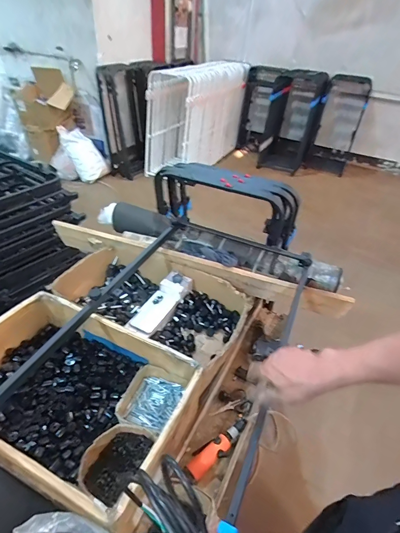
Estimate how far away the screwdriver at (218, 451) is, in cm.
77.6
